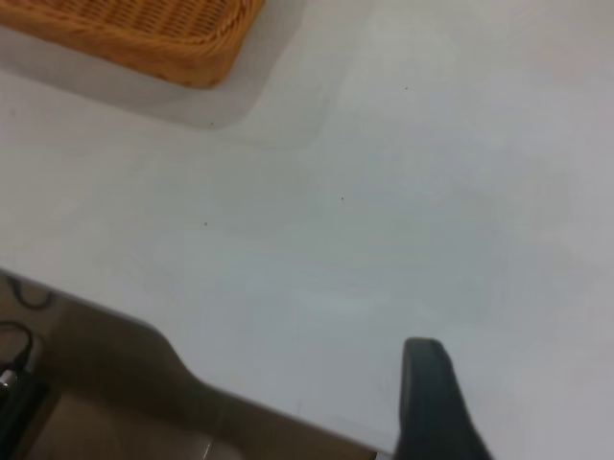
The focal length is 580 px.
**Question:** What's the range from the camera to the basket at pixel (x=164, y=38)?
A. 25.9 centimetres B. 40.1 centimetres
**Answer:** B

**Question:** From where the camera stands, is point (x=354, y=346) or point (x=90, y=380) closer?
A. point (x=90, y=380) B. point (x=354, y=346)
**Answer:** B

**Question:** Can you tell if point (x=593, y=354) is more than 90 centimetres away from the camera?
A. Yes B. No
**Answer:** B

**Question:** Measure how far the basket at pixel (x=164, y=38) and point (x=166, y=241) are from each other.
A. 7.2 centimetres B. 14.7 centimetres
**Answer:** B

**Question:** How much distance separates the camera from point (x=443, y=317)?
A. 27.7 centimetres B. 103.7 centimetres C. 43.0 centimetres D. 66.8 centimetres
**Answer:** C

